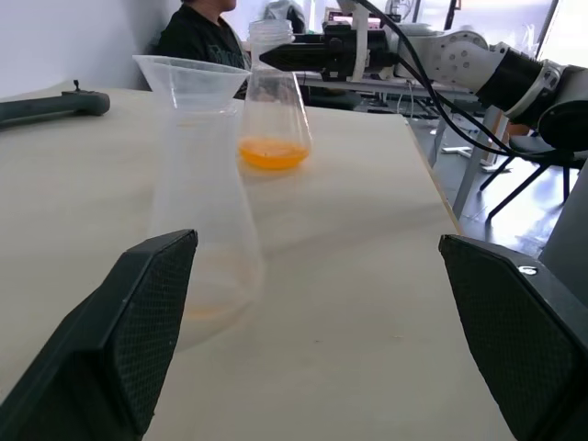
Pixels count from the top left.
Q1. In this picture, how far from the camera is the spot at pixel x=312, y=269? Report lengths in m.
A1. 0.28

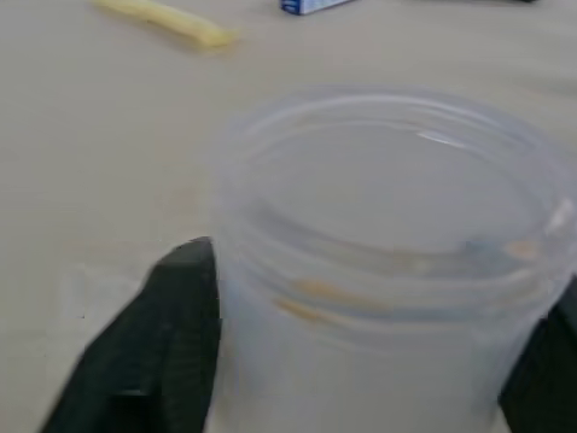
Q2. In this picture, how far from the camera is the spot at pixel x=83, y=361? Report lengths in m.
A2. 0.06

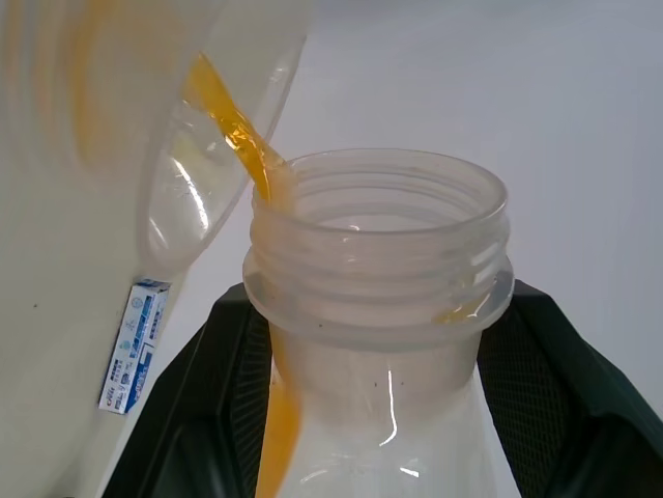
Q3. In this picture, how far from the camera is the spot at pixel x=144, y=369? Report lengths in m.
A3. 0.51

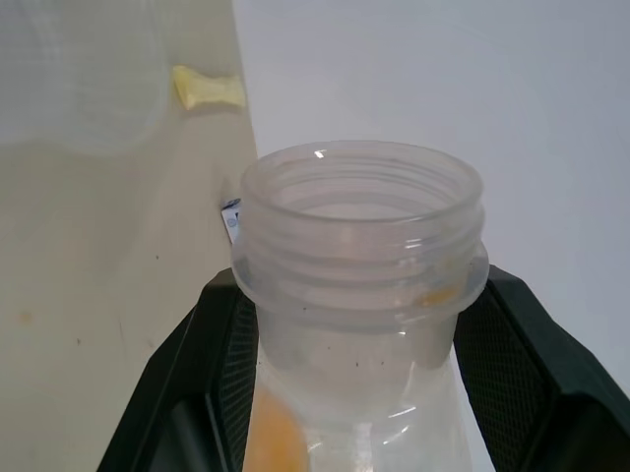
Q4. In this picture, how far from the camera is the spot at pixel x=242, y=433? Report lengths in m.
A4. 0.07

